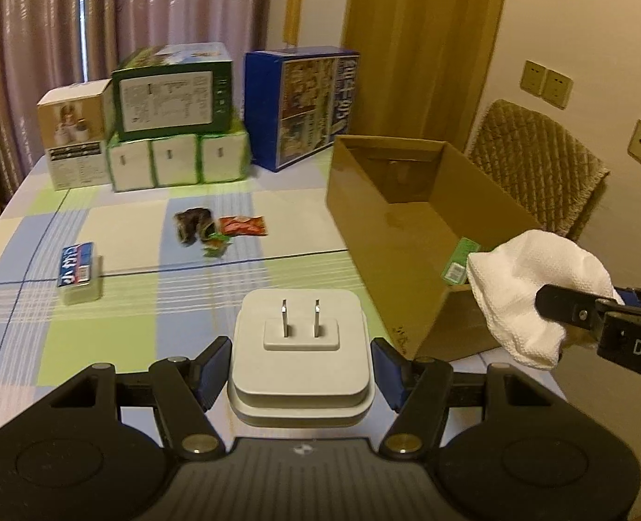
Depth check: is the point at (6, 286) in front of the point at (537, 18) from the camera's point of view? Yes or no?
yes
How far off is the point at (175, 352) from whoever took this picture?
34 centimeters
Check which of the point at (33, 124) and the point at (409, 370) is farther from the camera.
the point at (33, 124)
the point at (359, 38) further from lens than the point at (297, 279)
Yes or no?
yes
